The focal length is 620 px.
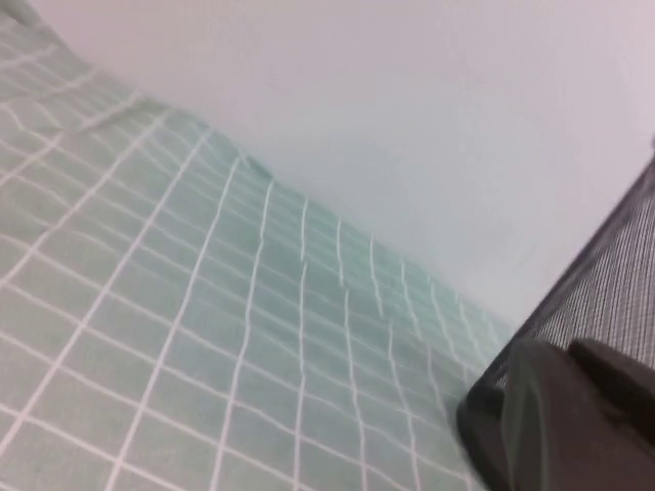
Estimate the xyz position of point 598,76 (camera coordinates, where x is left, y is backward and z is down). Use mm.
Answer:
(-306, -695, -199)

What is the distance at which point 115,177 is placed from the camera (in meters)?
0.512

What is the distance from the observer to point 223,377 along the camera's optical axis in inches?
14.80

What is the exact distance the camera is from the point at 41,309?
0.337 m

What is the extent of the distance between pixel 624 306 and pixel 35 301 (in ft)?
1.215

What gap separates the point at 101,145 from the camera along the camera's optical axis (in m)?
0.548

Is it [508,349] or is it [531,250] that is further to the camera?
[531,250]

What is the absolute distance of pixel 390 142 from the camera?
0.739 m

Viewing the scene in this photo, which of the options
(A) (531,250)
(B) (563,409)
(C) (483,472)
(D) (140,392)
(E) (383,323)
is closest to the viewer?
(B) (563,409)

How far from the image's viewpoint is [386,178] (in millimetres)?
759

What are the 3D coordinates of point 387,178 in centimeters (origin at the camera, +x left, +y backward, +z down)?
(-7.8, -75.9, -9.3)

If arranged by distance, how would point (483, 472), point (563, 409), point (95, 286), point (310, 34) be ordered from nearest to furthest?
point (563, 409)
point (95, 286)
point (483, 472)
point (310, 34)

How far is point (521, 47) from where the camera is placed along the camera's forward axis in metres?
0.683

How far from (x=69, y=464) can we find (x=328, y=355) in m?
0.231

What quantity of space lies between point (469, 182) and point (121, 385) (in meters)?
0.543

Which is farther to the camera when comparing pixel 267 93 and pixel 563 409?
pixel 267 93

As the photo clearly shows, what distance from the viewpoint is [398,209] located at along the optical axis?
0.775 metres

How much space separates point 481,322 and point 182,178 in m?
0.414

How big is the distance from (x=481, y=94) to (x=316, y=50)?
19.4 centimetres

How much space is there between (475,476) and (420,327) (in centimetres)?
19.5

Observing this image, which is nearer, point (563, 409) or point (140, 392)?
point (563, 409)

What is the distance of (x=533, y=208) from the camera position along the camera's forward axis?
30.52 inches

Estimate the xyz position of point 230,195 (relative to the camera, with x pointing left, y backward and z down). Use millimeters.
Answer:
(93, -621, -58)
